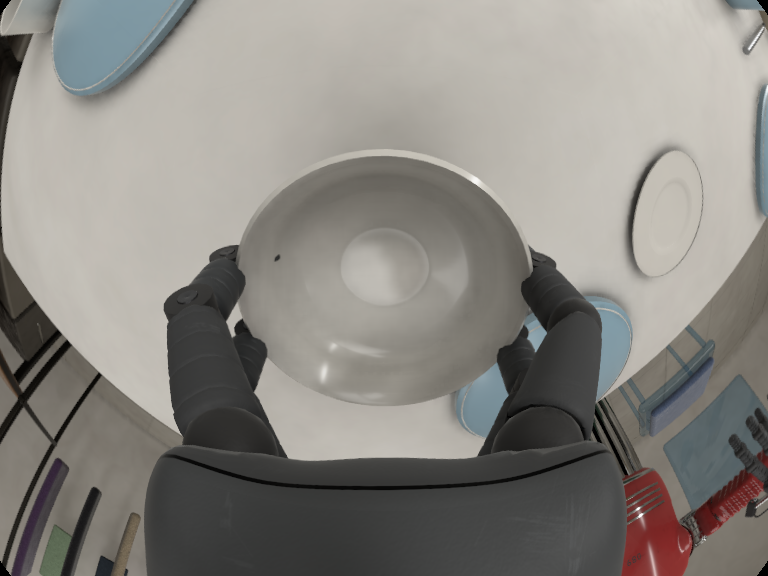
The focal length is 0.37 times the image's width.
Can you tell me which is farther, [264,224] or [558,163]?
[558,163]

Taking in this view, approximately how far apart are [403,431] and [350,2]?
17.76 inches

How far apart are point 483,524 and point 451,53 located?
0.221 metres

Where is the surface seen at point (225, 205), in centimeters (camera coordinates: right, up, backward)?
(-12.6, 6.6, -19.5)

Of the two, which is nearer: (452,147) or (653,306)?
(452,147)

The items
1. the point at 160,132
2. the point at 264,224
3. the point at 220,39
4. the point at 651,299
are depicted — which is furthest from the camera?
the point at 651,299

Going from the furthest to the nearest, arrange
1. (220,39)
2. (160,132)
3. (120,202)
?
(120,202) → (160,132) → (220,39)

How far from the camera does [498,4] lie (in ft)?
0.380

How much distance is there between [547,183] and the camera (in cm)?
18.6

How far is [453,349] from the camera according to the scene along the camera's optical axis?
0.141 meters

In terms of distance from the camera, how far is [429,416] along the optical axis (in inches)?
13.04

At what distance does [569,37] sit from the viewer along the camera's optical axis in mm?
121

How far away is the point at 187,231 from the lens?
205 mm

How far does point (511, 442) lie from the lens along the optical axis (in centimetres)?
4.2

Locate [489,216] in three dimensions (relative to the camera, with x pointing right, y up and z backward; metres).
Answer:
(0.038, 0.026, -0.095)

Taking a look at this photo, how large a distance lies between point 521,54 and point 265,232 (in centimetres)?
20.6

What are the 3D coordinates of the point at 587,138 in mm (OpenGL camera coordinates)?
(162, 119, -164)

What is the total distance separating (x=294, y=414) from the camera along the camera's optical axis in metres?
0.332

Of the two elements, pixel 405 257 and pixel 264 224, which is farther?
pixel 405 257

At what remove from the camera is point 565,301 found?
7.8 cm

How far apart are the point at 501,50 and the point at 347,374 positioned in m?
0.233

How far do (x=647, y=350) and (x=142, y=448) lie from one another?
3.673m

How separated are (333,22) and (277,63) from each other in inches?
1.88
